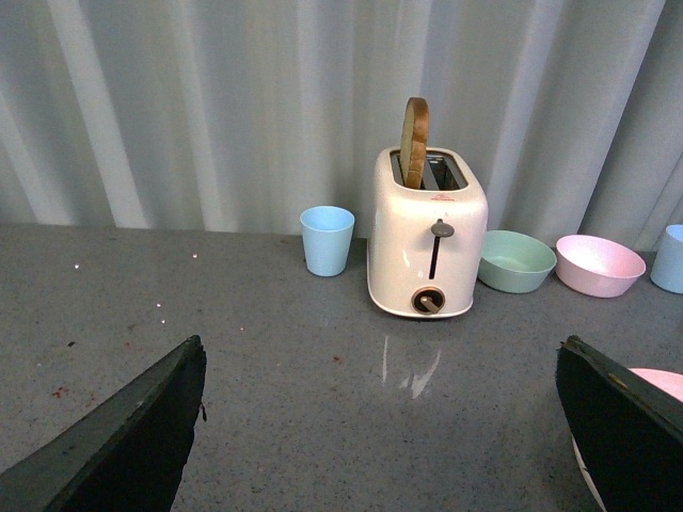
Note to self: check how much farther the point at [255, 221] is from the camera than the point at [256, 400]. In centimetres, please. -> 31.6
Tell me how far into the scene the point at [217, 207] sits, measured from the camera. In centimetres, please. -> 71.1
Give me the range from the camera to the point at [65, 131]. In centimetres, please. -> 67.8
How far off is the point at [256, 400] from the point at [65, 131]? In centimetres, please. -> 55.7
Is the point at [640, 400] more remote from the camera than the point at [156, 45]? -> Nope.
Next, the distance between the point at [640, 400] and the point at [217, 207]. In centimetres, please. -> 69.6
